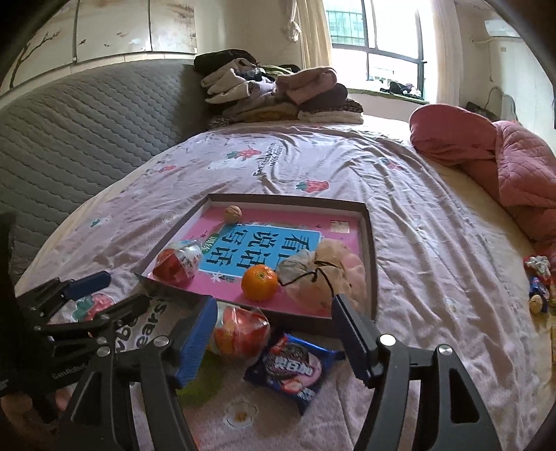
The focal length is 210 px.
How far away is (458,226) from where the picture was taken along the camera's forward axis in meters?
0.297

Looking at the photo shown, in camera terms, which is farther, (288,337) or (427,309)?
(427,309)

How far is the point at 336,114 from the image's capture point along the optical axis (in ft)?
3.332

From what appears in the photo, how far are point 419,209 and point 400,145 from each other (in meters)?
0.365

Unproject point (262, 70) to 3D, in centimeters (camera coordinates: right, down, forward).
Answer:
(-10.2, -126.6, 118.3)

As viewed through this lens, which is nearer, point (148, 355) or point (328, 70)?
point (148, 355)

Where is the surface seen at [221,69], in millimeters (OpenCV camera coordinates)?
(-356, -1138, 1023)

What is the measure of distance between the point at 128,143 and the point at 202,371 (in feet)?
3.203

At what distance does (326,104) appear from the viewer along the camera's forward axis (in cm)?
100.4

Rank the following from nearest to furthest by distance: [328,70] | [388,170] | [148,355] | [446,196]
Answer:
1. [148,355]
2. [446,196]
3. [388,170]
4. [328,70]

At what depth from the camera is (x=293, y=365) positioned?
0.160m

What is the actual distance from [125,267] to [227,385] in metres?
0.267

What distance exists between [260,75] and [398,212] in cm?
140.6

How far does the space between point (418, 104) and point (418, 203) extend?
9.021 ft

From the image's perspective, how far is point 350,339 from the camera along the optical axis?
0.279 feet

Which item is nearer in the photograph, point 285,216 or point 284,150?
point 285,216

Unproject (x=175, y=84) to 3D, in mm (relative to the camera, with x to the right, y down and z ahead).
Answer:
(-602, -944, 906)

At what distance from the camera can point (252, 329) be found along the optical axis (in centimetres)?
16.8

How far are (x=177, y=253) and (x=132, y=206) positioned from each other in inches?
13.95

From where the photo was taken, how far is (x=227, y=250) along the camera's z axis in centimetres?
31.4

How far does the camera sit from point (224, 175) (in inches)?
20.79

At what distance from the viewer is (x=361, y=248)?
0.290 metres

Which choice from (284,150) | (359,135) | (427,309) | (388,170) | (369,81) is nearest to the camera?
(427,309)
